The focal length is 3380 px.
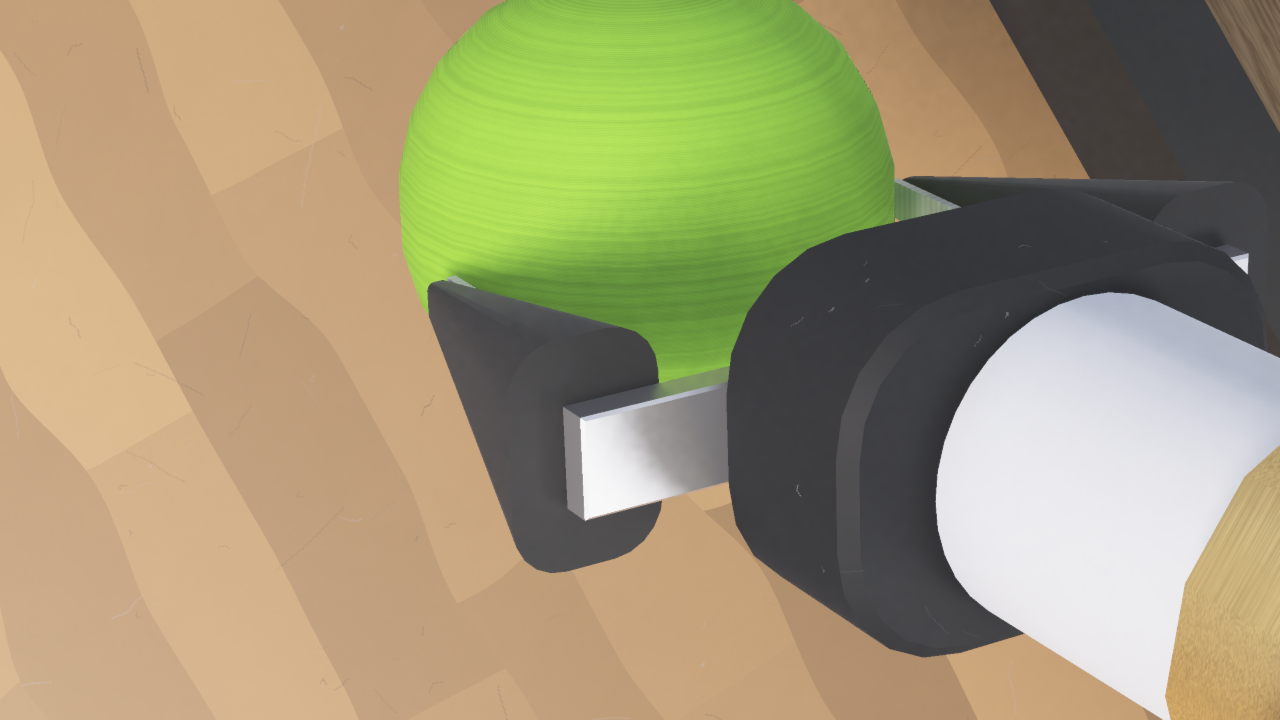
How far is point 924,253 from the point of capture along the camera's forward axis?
462 millimetres

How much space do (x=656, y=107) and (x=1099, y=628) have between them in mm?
132

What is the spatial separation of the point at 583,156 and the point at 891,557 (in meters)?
0.096

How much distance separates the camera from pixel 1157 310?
1.473 ft

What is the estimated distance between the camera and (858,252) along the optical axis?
46.5 cm

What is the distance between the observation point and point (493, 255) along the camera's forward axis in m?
0.526

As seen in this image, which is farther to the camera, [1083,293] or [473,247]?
[473,247]

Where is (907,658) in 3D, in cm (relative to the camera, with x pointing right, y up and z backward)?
(6.1, -6.9, -77.5)

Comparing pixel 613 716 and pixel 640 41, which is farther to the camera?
pixel 613 716

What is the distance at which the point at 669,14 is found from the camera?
0.529 metres

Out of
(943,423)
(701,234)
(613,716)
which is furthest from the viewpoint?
(613,716)

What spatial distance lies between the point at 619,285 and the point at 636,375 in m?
0.050

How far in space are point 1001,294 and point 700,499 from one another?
1.080 ft

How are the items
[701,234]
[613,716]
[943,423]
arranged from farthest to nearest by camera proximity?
[613,716] > [701,234] > [943,423]

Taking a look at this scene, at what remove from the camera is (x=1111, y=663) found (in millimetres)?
426

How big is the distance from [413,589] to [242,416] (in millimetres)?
56

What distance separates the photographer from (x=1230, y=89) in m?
0.655

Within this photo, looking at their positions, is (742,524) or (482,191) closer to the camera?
(742,524)

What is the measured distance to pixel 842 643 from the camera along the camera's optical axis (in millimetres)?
775

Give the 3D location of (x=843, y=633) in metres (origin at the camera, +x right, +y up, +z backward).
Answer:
(0.047, -0.063, -0.775)

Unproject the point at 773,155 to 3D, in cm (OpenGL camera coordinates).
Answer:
(2.1, 3.2, -52.2)

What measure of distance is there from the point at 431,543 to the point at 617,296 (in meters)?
0.264

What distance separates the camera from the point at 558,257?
52.0cm
